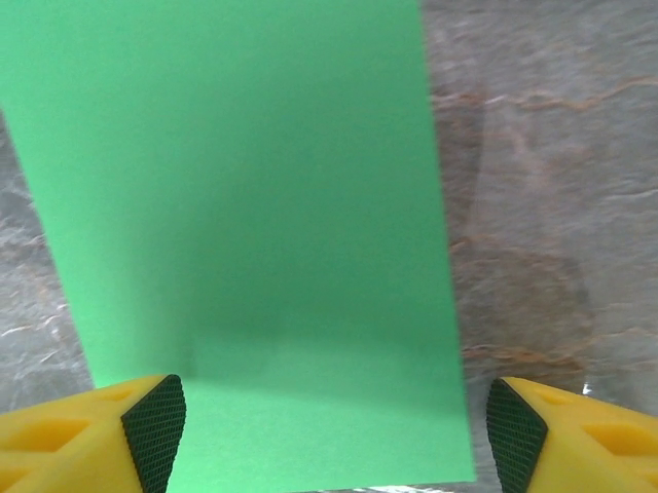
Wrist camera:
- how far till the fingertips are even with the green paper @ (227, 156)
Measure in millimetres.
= 20
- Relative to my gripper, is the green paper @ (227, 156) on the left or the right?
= left
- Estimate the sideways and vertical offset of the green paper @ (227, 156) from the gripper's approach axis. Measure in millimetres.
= left: 24, up: 51
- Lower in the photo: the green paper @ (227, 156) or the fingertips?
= the fingertips
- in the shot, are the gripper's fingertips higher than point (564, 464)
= yes
